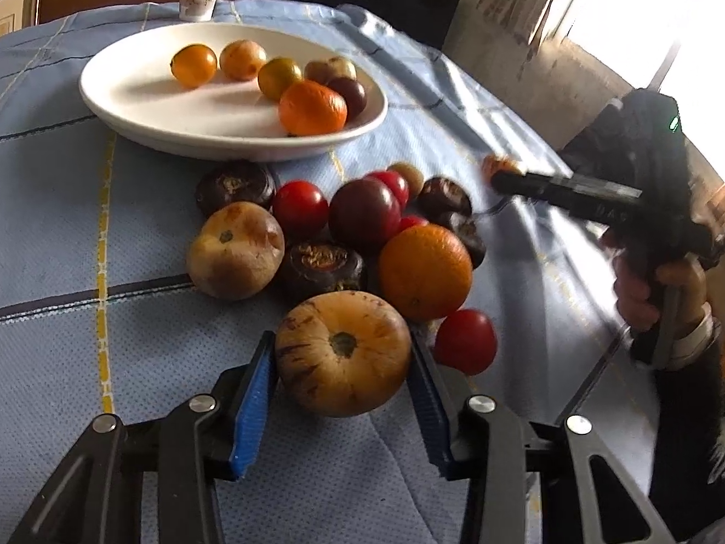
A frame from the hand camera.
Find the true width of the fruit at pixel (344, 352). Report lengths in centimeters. 4.5
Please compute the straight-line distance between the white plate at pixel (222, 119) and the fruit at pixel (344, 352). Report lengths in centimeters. 19.8
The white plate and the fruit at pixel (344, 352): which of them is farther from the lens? white plate
